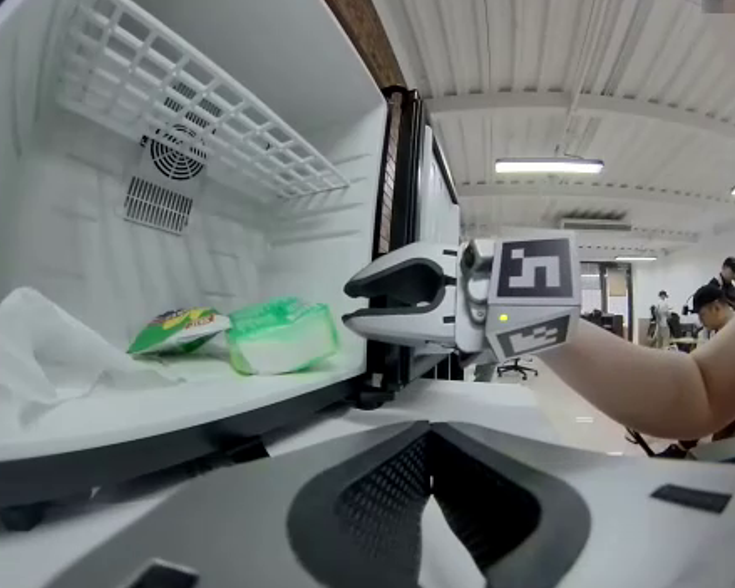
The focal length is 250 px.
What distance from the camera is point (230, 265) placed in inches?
14.45

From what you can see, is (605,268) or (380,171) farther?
(605,268)

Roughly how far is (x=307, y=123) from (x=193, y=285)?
31.1cm

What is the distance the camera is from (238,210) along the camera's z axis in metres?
0.374

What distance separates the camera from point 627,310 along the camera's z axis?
274.1 centimetres

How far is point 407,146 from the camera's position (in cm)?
32.7

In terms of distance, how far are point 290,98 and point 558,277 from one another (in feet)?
1.502

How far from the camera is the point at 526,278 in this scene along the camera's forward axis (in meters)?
0.144

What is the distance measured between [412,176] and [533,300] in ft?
0.843

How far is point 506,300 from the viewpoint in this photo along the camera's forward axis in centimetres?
14.8

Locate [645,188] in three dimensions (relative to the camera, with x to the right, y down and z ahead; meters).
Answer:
(3.523, -1.460, 1.927)

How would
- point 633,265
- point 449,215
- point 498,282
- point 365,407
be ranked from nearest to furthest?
point 498,282
point 365,407
point 449,215
point 633,265

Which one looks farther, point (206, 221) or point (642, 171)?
point (642, 171)

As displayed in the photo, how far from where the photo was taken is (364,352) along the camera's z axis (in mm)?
293

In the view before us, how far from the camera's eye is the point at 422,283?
0.238 m

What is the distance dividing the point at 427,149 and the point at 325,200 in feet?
0.572

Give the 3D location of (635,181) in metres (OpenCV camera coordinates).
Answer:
(3.250, -1.482, 1.911)

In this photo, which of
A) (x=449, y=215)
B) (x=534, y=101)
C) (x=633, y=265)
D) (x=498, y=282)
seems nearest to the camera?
(x=498, y=282)

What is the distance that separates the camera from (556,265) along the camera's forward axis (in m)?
0.134

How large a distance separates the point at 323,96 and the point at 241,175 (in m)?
0.178

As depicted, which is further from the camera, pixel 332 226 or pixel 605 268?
pixel 605 268

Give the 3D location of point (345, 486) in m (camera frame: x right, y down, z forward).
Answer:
(-0.008, 0.054, 0.062)

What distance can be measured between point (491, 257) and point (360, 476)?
0.164 meters
